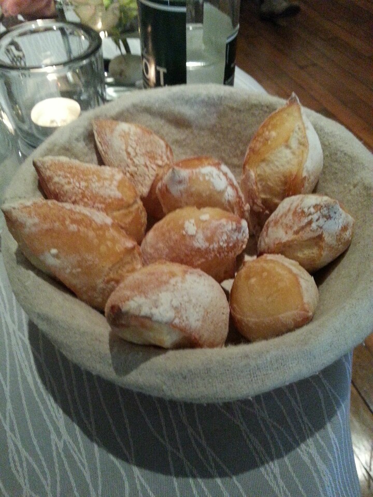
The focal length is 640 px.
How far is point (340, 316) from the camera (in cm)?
33.3
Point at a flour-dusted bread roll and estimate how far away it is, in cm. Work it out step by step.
Position in the image: (280, 161)
Opposite edges: (252, 230), (301, 106)
Size in pixels = √((301 − 252)² + (230 − 106)²) = 133 px
Physical size ≈ 8.3 cm
Distance = focal length × physical size / size in pixels = 640 × 8.3 / 133 = 39.9 cm
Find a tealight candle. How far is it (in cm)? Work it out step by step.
Position in the image: (55, 112)
Opposite edges: (31, 116), (80, 108)
Size in pixels = √((80 − 31)² + (116 − 108)²) = 50 px
Physical size ≈ 3.9 cm
Distance = focal length × physical size / size in pixels = 640 × 3.9 / 50 = 49.9 cm
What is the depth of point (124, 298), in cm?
32.3
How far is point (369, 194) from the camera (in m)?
0.387
